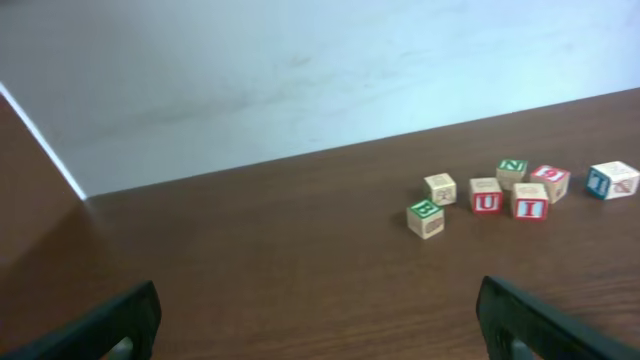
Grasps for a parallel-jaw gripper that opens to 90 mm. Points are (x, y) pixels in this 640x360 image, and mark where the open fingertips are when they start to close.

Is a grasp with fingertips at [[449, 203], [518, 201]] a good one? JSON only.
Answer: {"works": false, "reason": "blocked"}

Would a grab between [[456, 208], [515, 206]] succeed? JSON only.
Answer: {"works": false, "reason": "blocked"}

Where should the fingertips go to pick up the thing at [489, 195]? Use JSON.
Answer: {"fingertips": [[470, 216], [504, 191]]}

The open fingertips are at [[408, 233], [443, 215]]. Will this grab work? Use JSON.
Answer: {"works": true}

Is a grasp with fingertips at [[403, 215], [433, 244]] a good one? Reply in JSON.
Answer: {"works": true}

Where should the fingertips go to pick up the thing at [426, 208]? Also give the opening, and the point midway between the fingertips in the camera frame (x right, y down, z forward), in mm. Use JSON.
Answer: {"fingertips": [[409, 238], [448, 215]], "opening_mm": 61, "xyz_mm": [128, 54, 382]}

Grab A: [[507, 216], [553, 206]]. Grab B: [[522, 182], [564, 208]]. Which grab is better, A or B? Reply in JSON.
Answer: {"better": "A", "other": "slips"}

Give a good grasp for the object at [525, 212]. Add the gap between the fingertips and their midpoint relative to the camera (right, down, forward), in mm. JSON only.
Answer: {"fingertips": [[508, 194], [549, 224]], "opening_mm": 64, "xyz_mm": [240, 31, 373]}

